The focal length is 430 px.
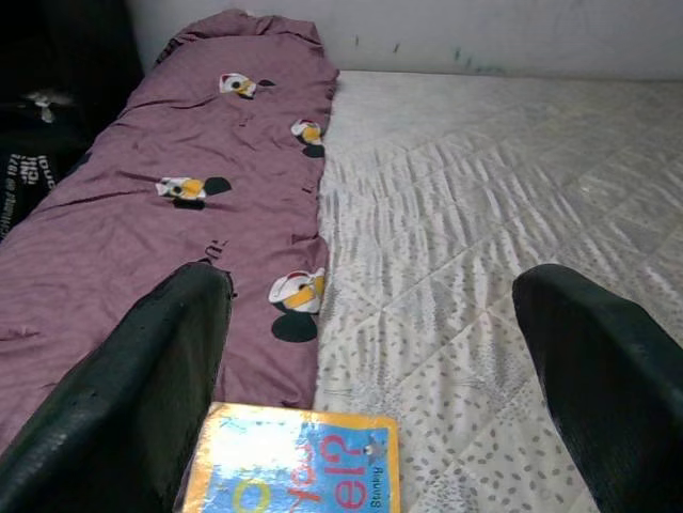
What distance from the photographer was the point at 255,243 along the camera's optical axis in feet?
2.115

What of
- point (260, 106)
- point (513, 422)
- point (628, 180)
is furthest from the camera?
point (260, 106)

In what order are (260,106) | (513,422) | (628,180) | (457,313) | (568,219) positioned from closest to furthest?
(513,422) < (457,313) < (568,219) < (628,180) < (260,106)

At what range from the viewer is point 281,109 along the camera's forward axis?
99.2 centimetres

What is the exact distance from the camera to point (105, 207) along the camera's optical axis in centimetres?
72.2

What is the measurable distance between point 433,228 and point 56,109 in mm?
977

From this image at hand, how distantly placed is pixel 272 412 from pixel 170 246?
1.089 feet

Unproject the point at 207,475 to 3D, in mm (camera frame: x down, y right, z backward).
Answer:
(192, -116, -377)

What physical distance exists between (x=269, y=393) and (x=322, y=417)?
6.4cm

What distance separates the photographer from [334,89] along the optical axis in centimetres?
118.2

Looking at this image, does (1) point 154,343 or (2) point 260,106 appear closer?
(1) point 154,343

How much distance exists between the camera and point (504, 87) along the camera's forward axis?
123.6cm

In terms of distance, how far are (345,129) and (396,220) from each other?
35.7cm

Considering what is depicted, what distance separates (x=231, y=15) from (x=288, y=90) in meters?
0.340

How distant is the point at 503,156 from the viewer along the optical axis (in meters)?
0.912

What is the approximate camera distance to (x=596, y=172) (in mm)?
875

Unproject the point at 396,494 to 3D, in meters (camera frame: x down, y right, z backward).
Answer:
(0.211, 0.048, -0.382)

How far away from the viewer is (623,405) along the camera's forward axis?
2.63 inches

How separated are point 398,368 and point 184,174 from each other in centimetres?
53.3

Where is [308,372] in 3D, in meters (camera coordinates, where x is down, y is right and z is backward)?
(0.132, -0.036, -0.484)

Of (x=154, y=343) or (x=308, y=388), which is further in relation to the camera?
(x=308, y=388)

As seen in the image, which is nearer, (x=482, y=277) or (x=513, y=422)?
(x=513, y=422)

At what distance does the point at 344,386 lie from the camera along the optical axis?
0.488 m
